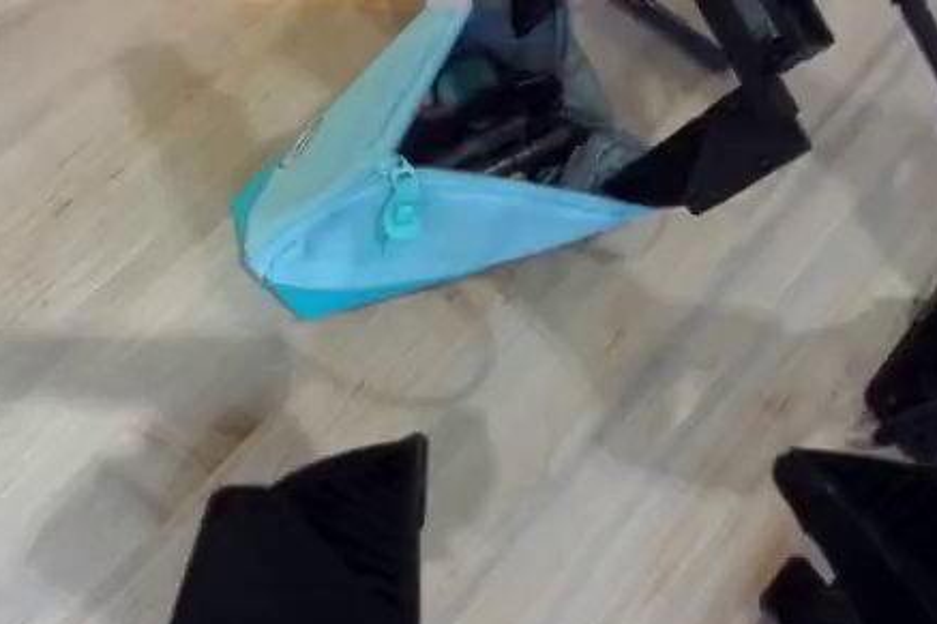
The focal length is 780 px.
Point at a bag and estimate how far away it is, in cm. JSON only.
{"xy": [374, 224], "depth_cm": 37.7}
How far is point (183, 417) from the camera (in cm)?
39.9
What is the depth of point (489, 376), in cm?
46.4
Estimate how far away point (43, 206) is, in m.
0.381
